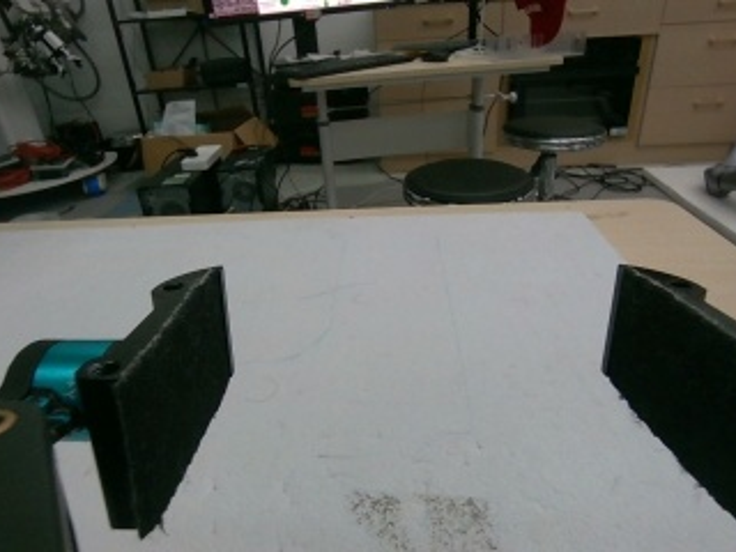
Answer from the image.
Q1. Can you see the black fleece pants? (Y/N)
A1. N.

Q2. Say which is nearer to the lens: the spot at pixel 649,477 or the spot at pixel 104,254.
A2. The spot at pixel 649,477.

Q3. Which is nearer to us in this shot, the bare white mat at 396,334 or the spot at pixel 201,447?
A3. The spot at pixel 201,447.

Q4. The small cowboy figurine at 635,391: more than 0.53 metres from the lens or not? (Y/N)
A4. No small cowboy figurine in this image.

